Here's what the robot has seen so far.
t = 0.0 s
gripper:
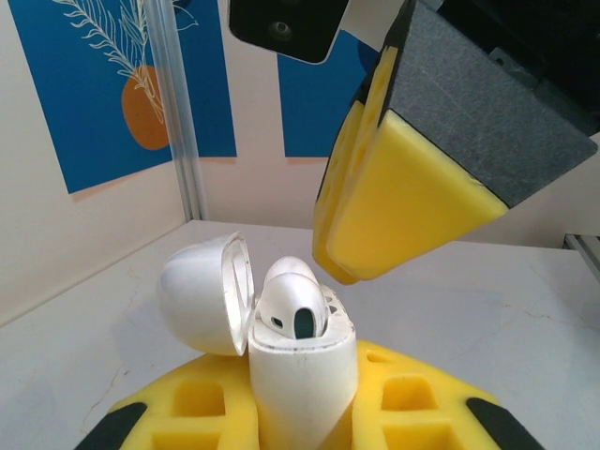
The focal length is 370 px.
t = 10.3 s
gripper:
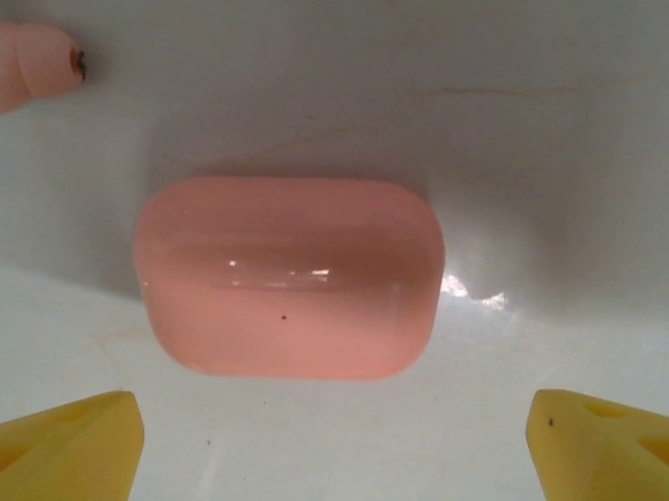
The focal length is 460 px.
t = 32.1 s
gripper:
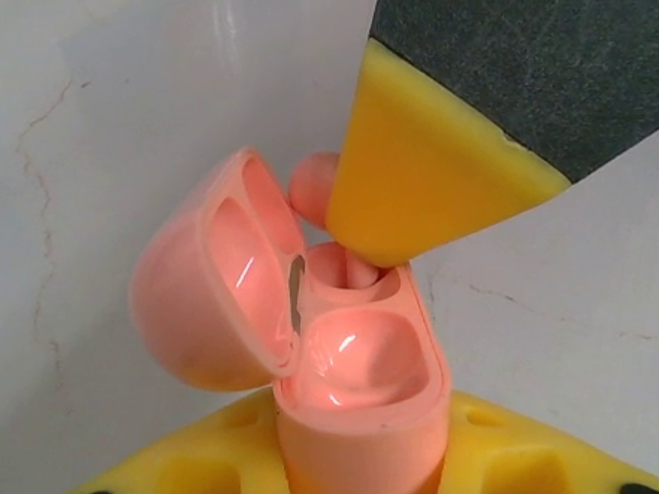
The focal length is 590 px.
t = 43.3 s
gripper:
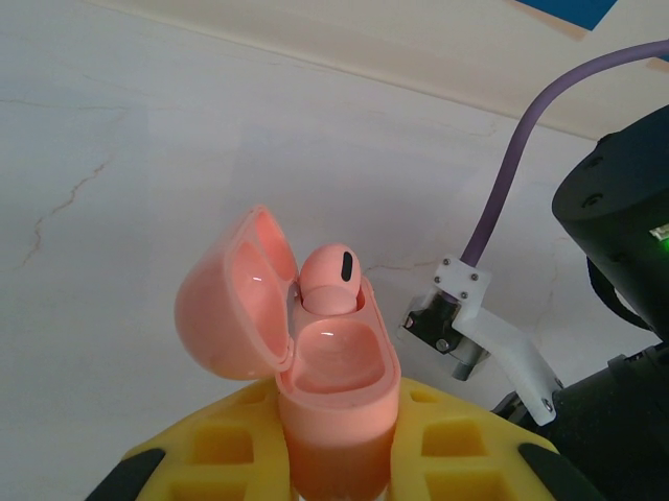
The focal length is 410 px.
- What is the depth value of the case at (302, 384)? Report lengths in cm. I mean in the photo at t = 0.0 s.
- 6.0 centimetres
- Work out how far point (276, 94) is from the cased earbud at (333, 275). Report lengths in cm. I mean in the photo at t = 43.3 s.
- 38.0 centimetres
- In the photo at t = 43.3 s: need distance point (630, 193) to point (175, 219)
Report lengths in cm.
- 26.2 centimetres
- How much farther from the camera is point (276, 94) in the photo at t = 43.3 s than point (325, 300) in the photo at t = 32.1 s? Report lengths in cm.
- 32.9 centimetres
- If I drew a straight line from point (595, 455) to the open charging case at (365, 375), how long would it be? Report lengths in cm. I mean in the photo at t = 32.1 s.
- 3.0 centimetres
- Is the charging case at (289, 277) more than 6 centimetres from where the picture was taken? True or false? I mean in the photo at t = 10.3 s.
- true
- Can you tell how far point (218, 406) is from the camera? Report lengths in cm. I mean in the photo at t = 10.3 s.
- 13.0 centimetres
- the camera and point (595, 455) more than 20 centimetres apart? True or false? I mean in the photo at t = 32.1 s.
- false
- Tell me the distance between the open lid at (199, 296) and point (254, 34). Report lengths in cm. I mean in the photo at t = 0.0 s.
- 11.0 centimetres
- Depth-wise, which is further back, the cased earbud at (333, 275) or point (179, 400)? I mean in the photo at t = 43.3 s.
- point (179, 400)
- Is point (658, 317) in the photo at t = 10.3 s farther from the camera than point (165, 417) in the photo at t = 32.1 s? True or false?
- false
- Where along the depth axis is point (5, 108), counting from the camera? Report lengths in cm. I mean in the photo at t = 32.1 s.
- 34.7 centimetres
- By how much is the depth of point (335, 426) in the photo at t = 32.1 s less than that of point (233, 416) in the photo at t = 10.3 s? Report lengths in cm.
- 6.6 centimetres
